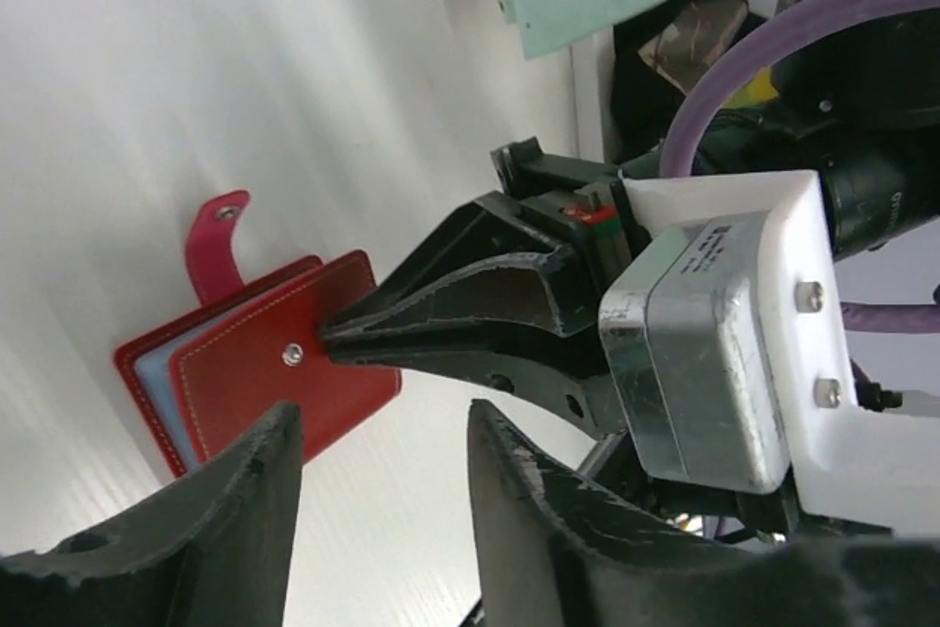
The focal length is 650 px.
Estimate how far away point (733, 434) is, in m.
0.118
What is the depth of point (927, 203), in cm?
18.9
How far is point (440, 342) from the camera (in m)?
0.223
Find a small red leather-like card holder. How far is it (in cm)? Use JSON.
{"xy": [233, 360], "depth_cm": 23.1}
